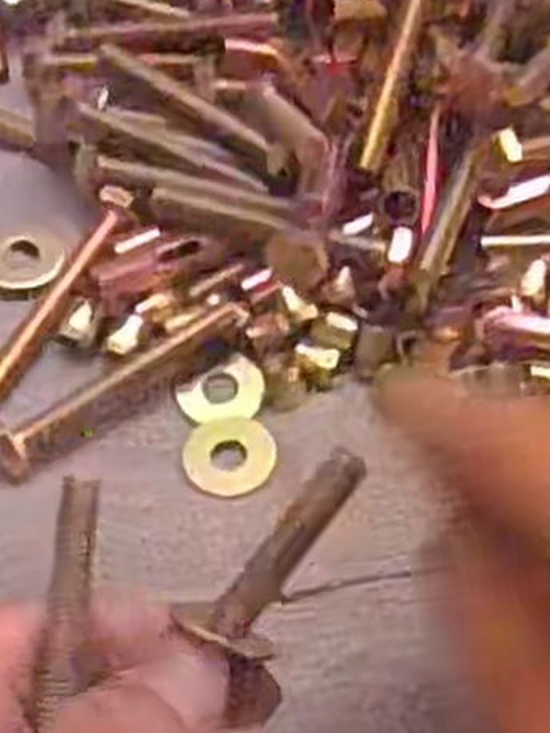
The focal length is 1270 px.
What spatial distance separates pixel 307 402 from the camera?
0.298 meters

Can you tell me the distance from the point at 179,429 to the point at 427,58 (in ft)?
0.366

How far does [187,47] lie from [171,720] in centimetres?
19.4

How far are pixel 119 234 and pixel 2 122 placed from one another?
0.053 meters

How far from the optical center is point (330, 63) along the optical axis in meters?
0.333

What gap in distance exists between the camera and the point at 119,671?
8.33 inches

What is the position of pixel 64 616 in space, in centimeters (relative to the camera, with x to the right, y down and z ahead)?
(-3.6, 4.3, 21.6)

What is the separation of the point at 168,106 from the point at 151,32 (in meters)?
0.027

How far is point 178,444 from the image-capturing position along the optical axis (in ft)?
0.961

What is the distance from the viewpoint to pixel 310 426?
0.966ft

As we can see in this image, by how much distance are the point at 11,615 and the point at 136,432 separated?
0.078 metres

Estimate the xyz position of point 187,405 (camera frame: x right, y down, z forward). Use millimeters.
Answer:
(-20, 9, 299)

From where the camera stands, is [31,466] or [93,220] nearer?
[31,466]

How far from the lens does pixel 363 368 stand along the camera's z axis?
300 mm

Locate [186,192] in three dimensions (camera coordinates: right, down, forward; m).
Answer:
(-0.021, -0.042, 0.315)

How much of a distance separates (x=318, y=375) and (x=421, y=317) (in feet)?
0.095

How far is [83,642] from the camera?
0.214 m

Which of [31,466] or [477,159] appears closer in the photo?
[31,466]

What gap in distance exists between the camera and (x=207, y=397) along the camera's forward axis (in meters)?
0.300

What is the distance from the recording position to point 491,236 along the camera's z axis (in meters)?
0.319
